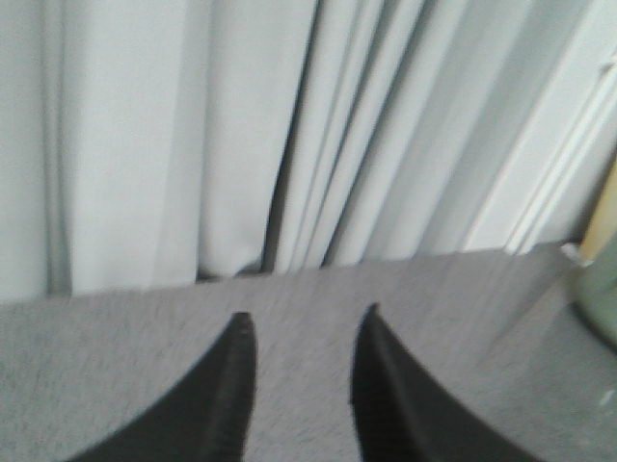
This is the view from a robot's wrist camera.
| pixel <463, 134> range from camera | 66 centimetres. |
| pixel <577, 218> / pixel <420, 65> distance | 61 centimetres. |
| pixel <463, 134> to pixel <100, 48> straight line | 47 centimetres. |
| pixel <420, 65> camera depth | 56 centimetres. |
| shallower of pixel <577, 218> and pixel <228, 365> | Pixel <228, 365>. |
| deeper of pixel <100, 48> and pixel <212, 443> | Pixel <100, 48>. |
